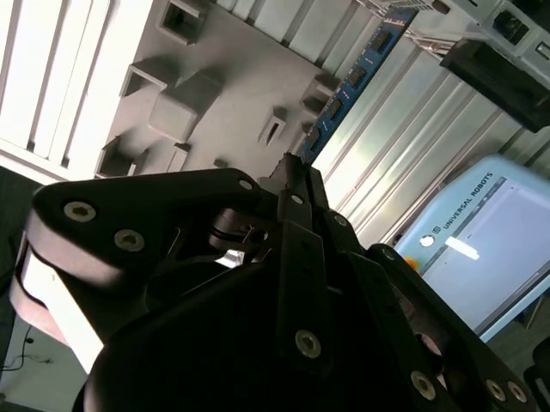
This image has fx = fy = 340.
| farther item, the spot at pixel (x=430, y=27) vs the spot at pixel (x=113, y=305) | spot at pixel (x=430, y=27) |
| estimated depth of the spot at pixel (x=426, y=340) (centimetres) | 10.3 |
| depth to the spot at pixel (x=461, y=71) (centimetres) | 22.0 |
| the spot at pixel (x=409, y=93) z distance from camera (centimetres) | 35.9 |
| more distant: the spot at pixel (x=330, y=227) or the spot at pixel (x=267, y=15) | spot at pixel (x=267, y=15) |
